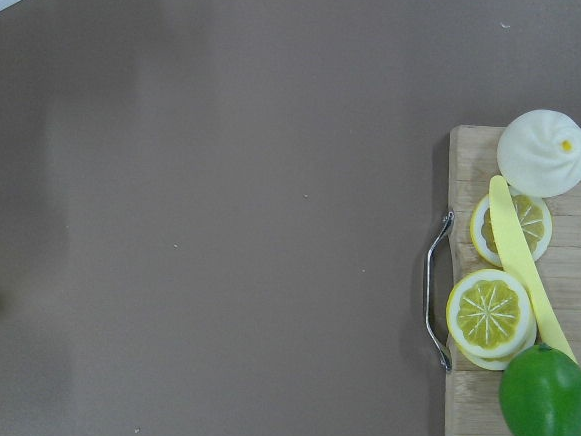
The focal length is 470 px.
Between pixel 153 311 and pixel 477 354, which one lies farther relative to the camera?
pixel 153 311

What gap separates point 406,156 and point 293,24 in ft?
0.419

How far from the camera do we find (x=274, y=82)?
1.108ft

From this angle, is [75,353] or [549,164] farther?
[75,353]

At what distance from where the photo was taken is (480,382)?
32.2 centimetres

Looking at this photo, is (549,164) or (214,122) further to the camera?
(214,122)

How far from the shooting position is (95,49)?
13.05 inches

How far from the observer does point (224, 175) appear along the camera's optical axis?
13.10 inches

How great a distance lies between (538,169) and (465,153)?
49 mm

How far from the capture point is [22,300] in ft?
1.053

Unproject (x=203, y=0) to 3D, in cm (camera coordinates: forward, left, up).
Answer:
(33.7, 6.4, 15.9)

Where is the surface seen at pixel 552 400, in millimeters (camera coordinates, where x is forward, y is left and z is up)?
(273, -153, -106)

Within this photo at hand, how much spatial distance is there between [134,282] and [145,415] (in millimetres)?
92

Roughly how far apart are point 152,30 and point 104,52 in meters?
0.038

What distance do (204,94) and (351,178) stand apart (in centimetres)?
12.2

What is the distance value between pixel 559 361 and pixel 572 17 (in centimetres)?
25.6

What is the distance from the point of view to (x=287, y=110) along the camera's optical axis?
33.7 centimetres

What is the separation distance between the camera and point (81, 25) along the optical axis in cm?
33.2

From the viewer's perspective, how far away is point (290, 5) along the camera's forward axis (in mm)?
341

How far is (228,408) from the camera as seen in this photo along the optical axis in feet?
1.069

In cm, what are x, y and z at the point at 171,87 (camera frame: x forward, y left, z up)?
(33.3, 8.6, 9.4)
